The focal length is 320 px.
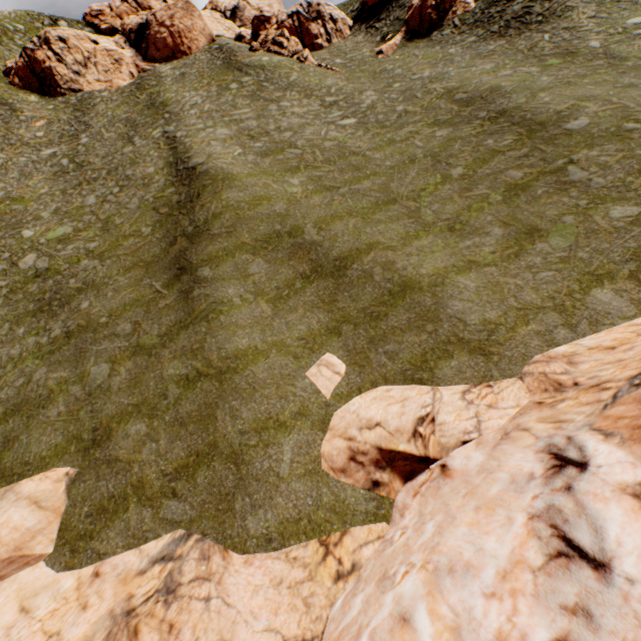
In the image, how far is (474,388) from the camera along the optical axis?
10.3 m

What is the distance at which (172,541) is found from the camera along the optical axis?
9547mm

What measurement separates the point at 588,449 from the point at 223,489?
9.57 meters

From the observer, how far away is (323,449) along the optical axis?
408 inches

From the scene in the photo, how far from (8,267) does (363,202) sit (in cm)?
2349

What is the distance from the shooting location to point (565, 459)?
20.6 ft

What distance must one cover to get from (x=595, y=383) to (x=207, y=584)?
1113 centimetres

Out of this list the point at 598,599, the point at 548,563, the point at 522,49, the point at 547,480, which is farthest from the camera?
the point at 522,49

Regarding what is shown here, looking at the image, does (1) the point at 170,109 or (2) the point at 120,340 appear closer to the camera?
(2) the point at 120,340

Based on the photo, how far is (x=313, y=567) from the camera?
8.24 meters

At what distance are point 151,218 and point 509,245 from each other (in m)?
20.9

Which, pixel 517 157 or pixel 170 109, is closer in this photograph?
pixel 517 157

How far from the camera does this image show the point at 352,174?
65.7ft

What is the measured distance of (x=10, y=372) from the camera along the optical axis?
1633 centimetres

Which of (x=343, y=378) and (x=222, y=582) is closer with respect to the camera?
(x=222, y=582)

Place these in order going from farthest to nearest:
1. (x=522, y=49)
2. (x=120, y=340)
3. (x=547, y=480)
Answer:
(x=522, y=49), (x=120, y=340), (x=547, y=480)

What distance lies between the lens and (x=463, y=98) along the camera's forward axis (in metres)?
22.7

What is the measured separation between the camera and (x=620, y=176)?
13938mm

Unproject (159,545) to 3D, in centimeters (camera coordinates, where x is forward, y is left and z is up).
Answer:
(955, 479, -670)

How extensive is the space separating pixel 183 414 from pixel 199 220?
11756 millimetres

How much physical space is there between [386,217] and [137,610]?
1740 centimetres

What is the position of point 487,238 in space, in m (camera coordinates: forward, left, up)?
(14.37, -7.48, 3.66)

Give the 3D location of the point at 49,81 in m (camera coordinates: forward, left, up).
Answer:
(37.38, 31.59, 27.86)
